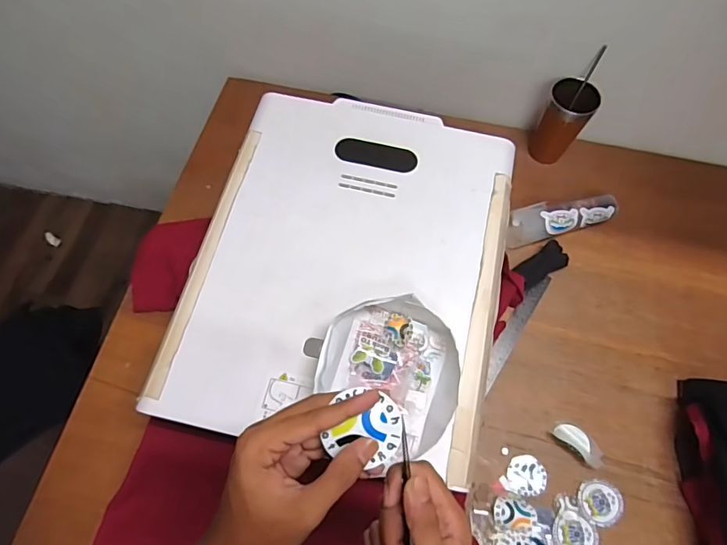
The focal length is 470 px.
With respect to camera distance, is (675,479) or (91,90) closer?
(675,479)

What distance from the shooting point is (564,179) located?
0.908m

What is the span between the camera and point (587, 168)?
91.5 cm

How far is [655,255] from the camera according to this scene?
0.828 metres

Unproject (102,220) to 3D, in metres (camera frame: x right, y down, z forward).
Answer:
(-0.971, -0.194, 1.757)

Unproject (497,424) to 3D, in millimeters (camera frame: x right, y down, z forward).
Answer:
(203, 231, 715)

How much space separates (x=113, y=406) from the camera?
27.80 inches

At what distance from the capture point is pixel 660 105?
102.6cm

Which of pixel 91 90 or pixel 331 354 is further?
pixel 91 90

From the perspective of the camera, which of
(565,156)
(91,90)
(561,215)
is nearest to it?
(561,215)

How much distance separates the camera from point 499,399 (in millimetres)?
732

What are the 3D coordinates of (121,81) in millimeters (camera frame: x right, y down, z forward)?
(-815, -644, 1589)

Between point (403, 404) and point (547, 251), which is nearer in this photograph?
point (403, 404)

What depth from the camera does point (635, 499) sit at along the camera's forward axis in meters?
0.678

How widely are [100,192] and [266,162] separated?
4.586 ft

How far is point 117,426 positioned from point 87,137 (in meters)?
1.333

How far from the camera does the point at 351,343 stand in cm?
57.7

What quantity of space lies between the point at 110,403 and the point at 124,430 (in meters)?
0.046

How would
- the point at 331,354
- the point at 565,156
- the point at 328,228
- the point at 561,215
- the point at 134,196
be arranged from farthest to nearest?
the point at 134,196 > the point at 565,156 > the point at 561,215 > the point at 328,228 > the point at 331,354

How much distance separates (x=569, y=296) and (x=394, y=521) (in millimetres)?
578

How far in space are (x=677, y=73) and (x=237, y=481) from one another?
1.137 metres

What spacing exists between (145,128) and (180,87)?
196 mm

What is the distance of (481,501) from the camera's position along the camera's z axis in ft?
2.185
